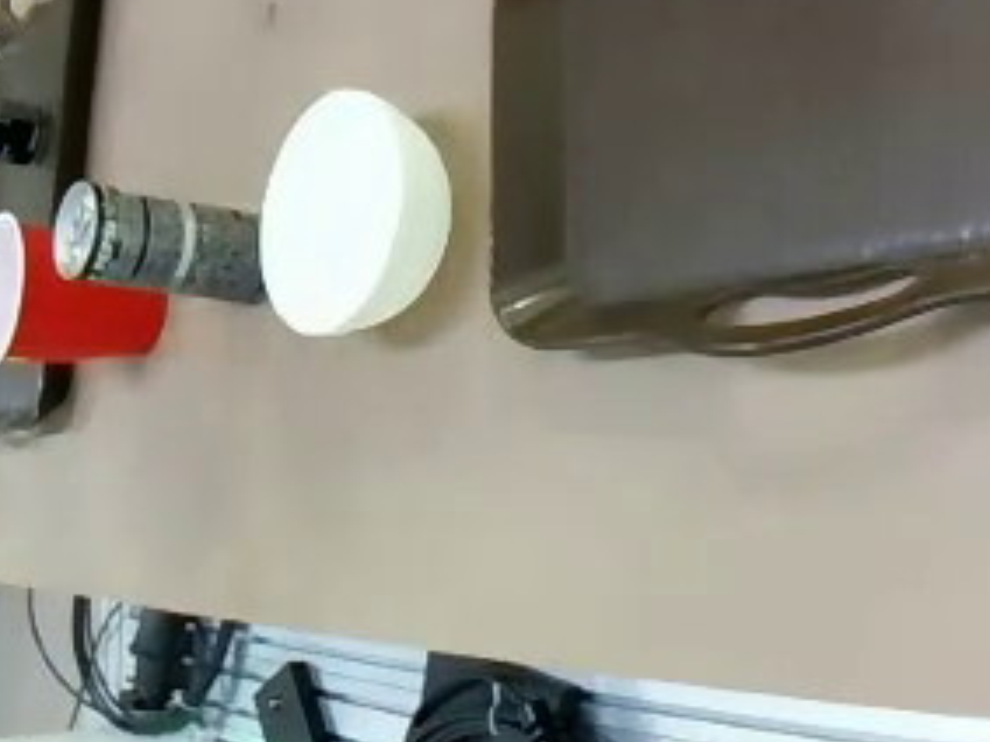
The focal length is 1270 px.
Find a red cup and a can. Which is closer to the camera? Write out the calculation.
Red cup: pixel (68, 313), depth ≈ 76.1 cm
Can: pixel (155, 239), depth ≈ 64.7 cm
Compare the depths: 64.7 < 76.1
Closer to the camera: can
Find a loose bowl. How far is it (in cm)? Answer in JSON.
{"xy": [355, 208], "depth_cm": 54.9}
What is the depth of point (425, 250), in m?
0.545
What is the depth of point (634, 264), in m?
0.476
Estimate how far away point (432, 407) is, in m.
0.578
